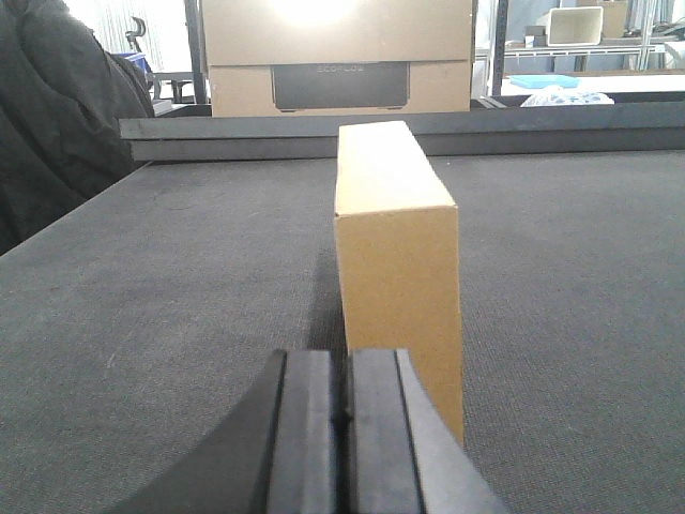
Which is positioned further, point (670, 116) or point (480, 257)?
point (670, 116)

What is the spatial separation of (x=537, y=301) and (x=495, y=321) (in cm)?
5.4

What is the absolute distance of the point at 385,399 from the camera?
94 mm

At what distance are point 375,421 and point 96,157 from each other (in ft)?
3.59

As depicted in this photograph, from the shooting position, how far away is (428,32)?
904mm

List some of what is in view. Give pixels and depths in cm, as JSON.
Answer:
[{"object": "package", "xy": [391, 246], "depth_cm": 22.9}, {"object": "dark jacket", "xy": [54, 119], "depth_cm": 105.2}]

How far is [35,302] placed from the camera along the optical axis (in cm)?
48.8

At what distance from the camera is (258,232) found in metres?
0.63

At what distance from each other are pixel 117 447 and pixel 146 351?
9.9 centimetres

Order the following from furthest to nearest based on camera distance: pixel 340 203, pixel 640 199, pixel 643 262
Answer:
pixel 640 199
pixel 643 262
pixel 340 203

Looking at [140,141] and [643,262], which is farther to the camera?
[140,141]

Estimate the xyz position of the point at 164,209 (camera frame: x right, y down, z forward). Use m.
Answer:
(-0.227, -0.034, 0.728)

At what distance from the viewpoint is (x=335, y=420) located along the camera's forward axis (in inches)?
3.51

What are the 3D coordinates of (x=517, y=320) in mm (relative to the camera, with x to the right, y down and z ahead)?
(150, 69, 426)

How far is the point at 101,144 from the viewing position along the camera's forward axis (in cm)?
105.0

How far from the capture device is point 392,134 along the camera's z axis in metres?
0.39

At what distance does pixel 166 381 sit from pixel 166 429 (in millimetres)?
49

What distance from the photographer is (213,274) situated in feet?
1.72
